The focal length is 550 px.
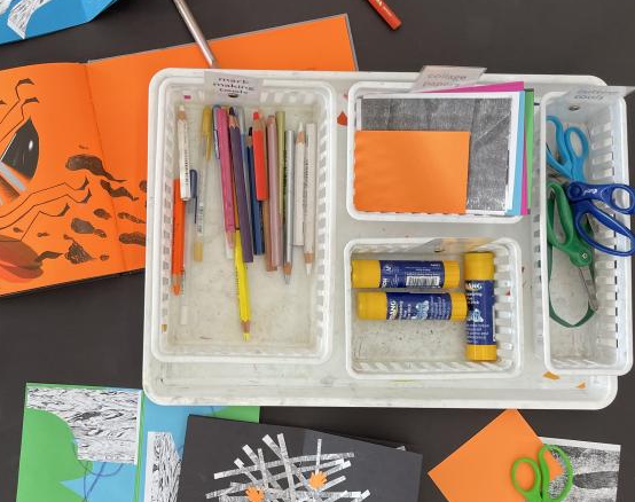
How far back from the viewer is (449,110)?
0.70m

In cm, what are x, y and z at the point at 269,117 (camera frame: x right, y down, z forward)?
(-7, -18, 75)

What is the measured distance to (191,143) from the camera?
2.46ft

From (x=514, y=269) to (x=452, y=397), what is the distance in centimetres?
19

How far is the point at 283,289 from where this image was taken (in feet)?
2.49

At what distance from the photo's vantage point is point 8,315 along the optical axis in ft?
2.42

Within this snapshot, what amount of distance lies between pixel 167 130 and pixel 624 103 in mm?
575

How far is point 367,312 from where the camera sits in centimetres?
73

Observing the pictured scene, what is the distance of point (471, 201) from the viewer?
2.33 ft

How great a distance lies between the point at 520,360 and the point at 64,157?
66cm

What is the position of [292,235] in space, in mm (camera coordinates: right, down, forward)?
(-35, -21, 745)

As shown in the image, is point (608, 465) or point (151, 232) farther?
point (608, 465)

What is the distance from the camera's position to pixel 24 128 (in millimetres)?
724

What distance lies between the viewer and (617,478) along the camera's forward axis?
851 millimetres

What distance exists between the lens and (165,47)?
771 millimetres

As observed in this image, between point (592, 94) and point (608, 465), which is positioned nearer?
point (592, 94)

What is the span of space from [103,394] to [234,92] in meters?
0.46

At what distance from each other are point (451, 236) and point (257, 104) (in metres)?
0.31

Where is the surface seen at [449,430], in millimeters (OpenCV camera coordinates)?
(185, 255, 816)

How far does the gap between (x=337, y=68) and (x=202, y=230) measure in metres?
0.31
